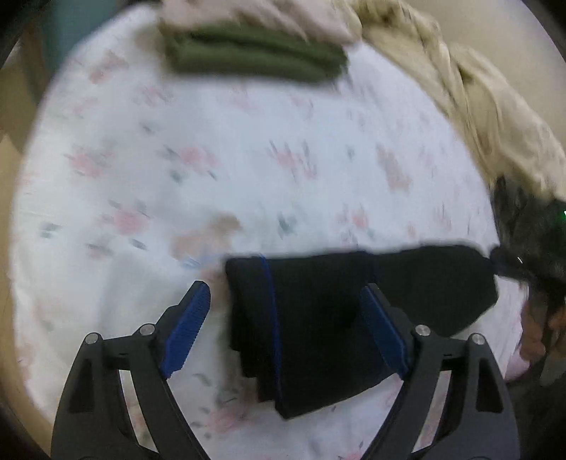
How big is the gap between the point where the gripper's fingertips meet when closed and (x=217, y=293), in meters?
0.04

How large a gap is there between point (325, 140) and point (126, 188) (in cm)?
20.8

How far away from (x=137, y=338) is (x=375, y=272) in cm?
16.0

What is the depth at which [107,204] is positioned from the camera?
0.404 feet

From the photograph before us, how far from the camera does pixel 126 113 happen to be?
15.5 centimetres

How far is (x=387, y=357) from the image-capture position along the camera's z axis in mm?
72

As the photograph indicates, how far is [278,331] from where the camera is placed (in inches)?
4.64

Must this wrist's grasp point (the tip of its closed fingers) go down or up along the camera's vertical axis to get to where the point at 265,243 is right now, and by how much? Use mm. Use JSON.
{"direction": "up", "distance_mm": 23}

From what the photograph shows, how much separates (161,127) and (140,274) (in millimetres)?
135

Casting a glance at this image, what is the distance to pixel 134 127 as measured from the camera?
154 millimetres

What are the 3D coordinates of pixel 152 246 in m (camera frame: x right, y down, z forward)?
(-0.089, 0.013, 0.128)

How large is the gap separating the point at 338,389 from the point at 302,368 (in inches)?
1.25

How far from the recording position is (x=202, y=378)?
108 millimetres

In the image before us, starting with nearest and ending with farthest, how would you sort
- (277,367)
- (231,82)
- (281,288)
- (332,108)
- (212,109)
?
(277,367) < (281,288) < (212,109) < (231,82) < (332,108)

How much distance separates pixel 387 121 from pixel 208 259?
1.119ft

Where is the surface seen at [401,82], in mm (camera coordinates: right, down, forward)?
(324, -403, 439)

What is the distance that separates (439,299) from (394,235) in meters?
0.09

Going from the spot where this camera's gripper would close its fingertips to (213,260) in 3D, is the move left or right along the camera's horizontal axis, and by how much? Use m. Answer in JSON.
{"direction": "left", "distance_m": 0.048}

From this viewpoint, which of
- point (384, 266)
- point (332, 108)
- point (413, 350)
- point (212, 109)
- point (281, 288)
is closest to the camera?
point (413, 350)

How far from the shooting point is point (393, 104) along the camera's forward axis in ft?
1.11

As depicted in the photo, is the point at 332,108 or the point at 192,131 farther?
the point at 332,108

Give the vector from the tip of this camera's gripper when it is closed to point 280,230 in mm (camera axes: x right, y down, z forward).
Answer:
(-3, -32, 38)

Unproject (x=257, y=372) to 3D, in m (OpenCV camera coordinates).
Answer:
(-0.017, 0.089, 0.112)

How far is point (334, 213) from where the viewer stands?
194 mm

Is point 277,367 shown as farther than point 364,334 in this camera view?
No

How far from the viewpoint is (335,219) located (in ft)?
0.63

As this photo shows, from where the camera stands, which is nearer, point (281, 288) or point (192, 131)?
point (281, 288)
